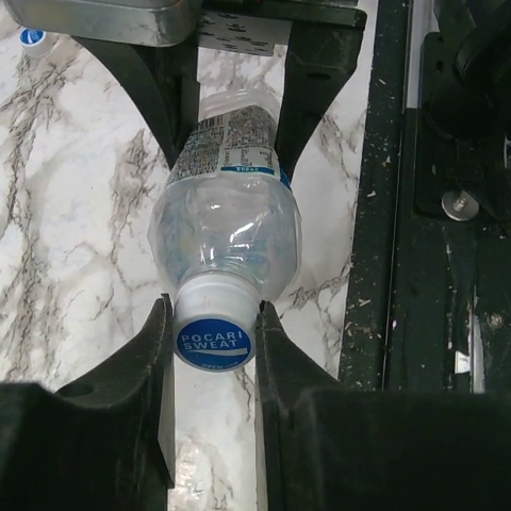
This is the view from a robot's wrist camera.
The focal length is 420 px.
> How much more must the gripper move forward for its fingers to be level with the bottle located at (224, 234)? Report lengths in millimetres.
roughly 25 mm
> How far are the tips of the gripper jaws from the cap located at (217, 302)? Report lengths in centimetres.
roughly 1.9 cm
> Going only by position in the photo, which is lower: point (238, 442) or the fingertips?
point (238, 442)
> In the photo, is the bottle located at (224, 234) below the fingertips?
no
